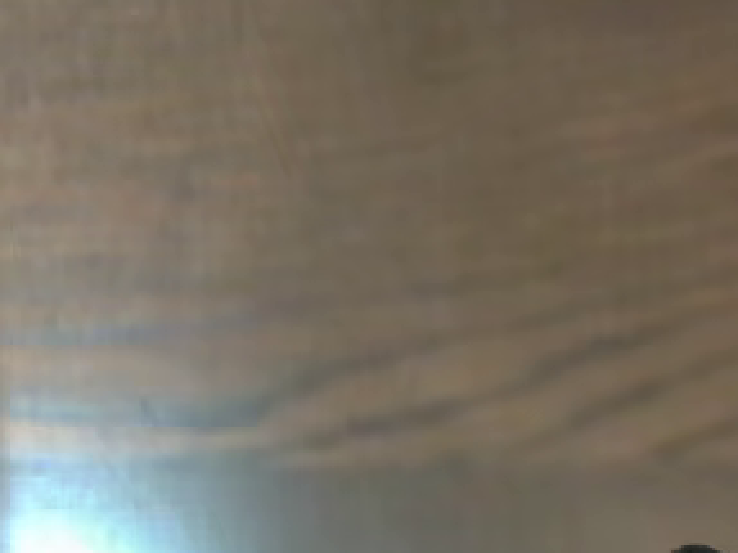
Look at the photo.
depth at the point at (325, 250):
306 mm.
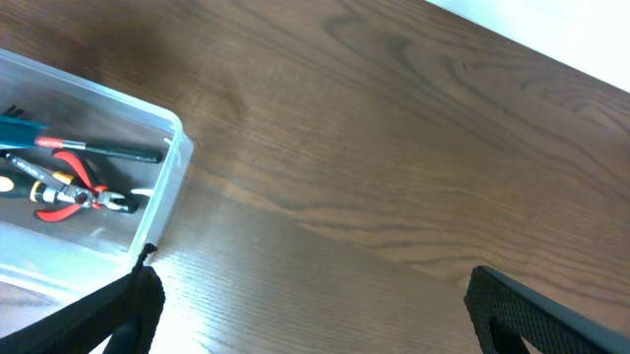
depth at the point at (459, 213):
422 mm.
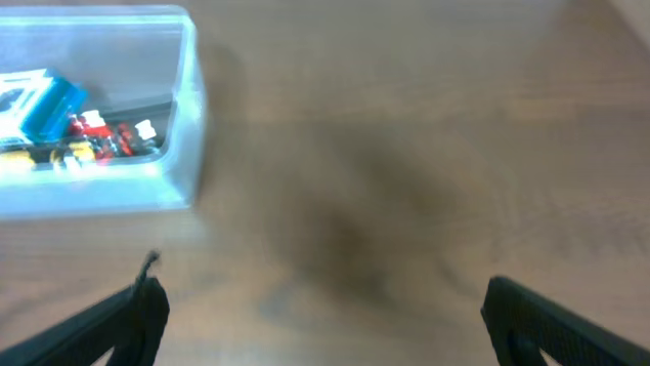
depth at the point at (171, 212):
337 mm.
